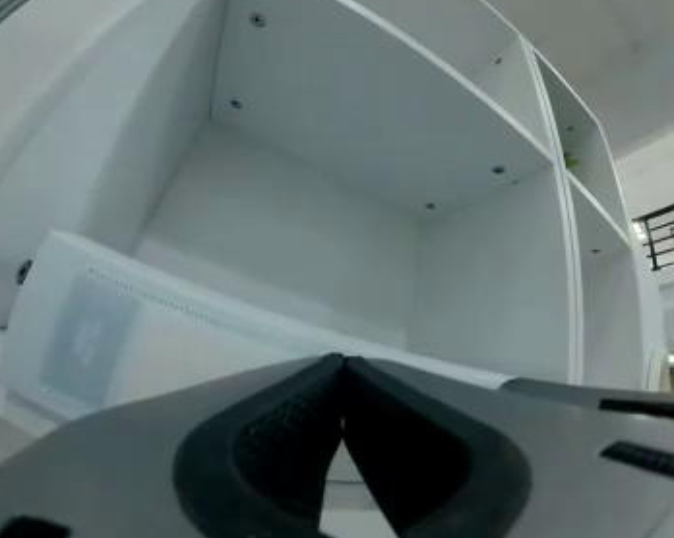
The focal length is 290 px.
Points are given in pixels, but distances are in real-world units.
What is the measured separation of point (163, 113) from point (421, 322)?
40.8 cm

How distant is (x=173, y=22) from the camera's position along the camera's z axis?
0.14m

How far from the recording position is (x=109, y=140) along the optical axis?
152 mm

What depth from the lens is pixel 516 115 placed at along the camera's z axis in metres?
0.35

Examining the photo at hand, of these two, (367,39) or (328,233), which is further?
(328,233)

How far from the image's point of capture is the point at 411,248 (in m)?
0.47

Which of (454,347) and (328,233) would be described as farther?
(328,233)

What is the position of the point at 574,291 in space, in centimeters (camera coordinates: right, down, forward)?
(22.8, 2.9, 24.2)

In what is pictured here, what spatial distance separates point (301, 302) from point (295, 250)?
0.07m

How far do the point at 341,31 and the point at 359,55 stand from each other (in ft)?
0.09

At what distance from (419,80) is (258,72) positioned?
0.567 feet

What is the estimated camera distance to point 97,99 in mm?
117

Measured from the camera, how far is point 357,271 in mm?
417

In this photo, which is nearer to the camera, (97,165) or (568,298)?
(97,165)

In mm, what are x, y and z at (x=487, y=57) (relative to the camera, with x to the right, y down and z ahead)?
(294, -396, 432)

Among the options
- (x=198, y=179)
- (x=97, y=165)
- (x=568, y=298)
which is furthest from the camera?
(x=198, y=179)

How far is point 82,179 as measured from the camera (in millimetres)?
141

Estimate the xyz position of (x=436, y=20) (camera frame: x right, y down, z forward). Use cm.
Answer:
(18.4, -44.0, 39.4)

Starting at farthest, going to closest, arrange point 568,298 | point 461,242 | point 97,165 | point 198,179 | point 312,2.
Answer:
point 461,242 > point 198,179 > point 568,298 > point 312,2 > point 97,165

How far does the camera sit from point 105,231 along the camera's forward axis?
20.6cm

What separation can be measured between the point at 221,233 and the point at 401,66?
0.28m

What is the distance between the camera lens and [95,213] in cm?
17.7

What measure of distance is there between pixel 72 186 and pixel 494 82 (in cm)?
59.8
